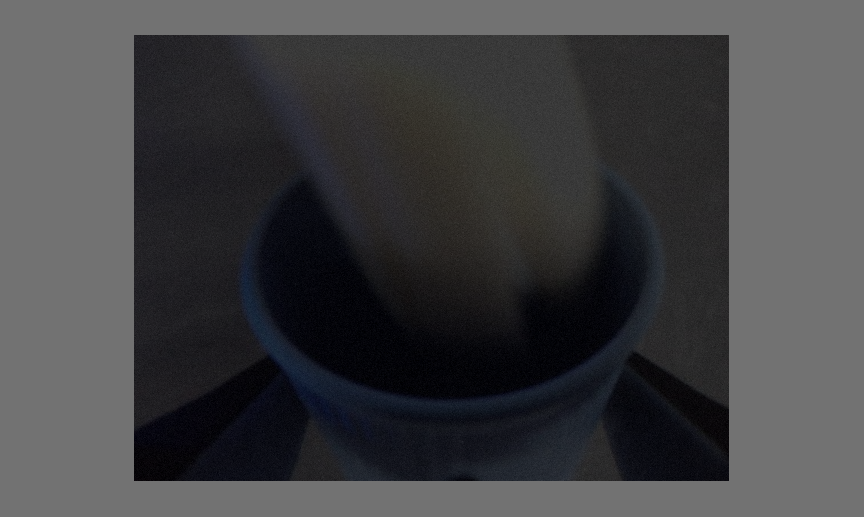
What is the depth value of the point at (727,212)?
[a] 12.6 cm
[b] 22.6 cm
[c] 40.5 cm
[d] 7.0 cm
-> [c] 40.5 cm
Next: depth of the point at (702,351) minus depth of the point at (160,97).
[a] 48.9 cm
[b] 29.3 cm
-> [b] 29.3 cm
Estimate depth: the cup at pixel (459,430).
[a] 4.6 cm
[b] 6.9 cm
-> [b] 6.9 cm
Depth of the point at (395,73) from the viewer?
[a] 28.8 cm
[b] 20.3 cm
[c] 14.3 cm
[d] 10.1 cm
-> [b] 20.3 cm
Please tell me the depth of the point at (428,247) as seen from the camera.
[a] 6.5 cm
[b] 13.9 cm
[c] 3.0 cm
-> [b] 13.9 cm
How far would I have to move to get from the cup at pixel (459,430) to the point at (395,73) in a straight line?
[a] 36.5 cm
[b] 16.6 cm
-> [b] 16.6 cm
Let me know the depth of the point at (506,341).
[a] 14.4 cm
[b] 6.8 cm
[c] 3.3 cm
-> [a] 14.4 cm
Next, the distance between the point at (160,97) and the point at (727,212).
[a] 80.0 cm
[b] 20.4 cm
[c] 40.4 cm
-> [c] 40.4 cm
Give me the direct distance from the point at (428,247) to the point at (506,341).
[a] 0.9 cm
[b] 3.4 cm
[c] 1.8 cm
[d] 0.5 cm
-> [b] 3.4 cm
